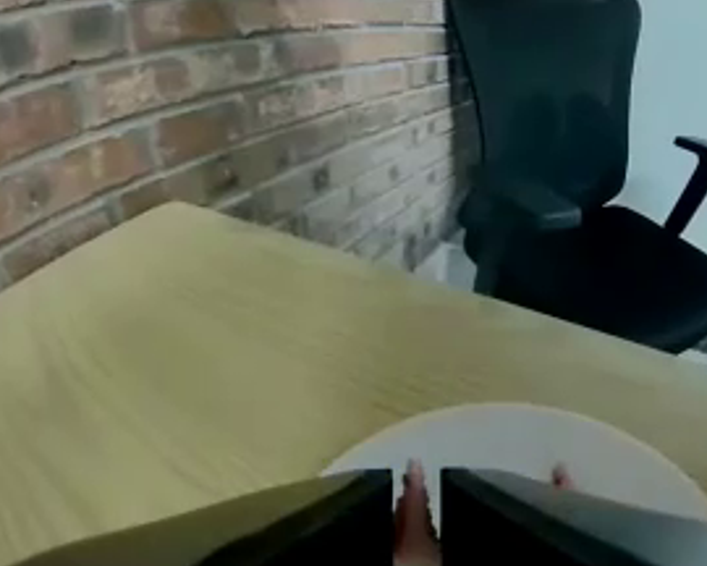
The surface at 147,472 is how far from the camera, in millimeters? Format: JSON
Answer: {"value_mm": 151}
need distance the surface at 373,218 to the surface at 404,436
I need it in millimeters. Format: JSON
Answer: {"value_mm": 621}
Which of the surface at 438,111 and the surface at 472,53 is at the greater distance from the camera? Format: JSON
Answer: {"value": "surface at 438,111"}
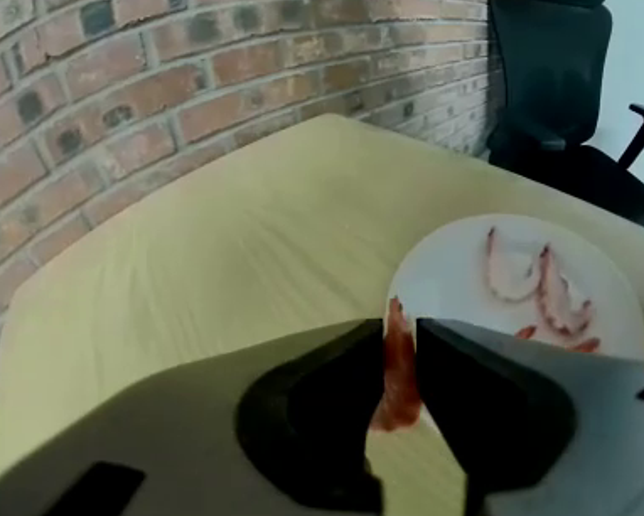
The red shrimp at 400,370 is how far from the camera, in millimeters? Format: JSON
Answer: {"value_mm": 112}
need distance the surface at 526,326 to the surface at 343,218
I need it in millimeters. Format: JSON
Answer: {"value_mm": 160}
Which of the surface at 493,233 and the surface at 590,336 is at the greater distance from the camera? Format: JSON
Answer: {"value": "surface at 493,233"}
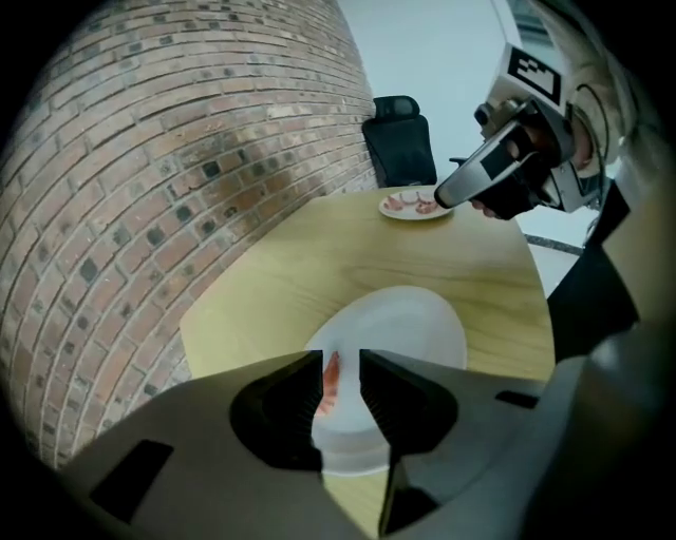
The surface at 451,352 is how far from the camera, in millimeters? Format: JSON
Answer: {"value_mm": 101}
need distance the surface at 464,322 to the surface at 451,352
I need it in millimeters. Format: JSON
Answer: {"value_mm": 40}
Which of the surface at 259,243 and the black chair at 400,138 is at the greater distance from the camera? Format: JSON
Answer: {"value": "black chair at 400,138"}
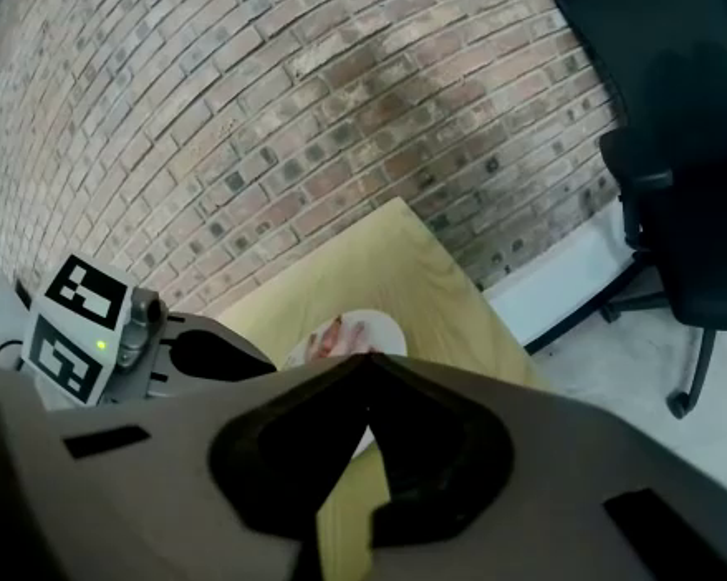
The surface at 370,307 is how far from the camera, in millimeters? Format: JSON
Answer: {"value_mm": 274}
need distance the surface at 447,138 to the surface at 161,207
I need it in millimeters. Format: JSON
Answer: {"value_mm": 735}
